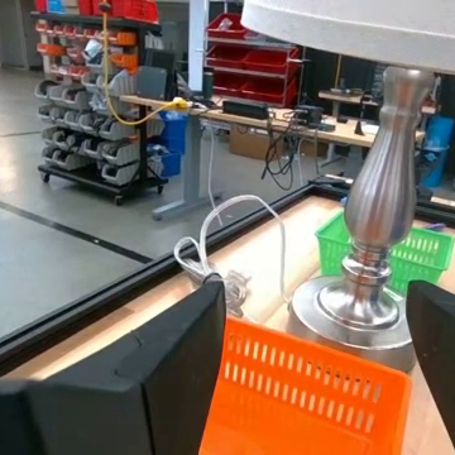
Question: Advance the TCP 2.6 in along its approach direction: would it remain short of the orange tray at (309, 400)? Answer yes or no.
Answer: Yes.

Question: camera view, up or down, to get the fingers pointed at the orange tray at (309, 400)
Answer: Down.

